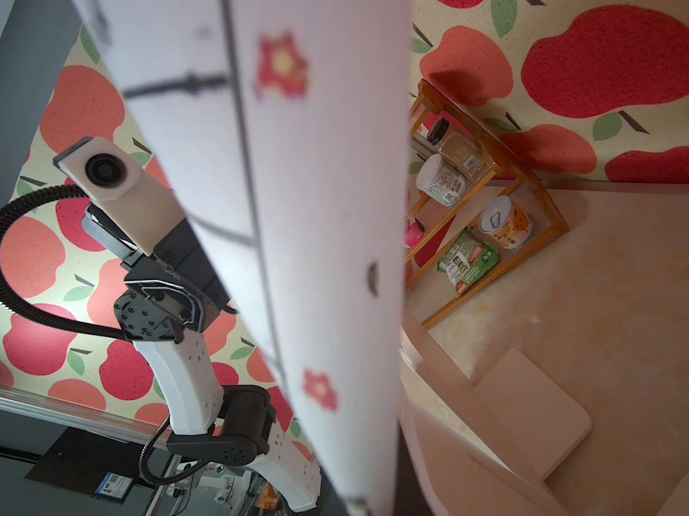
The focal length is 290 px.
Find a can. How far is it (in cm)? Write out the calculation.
Pixel: (507, 224)
Endpoints: (486, 207), (525, 240)
Apparent size = sqrt((525 - 486)^2 + (240 - 207)^2) = 51 px
Real size ≈ 9.1 cm
Depth = focal length * real size / apparent size = 290 * 9.1 / 51 = 51.7 cm
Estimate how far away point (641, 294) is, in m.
0.358
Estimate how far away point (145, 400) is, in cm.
80.9
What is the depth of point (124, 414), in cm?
80.6
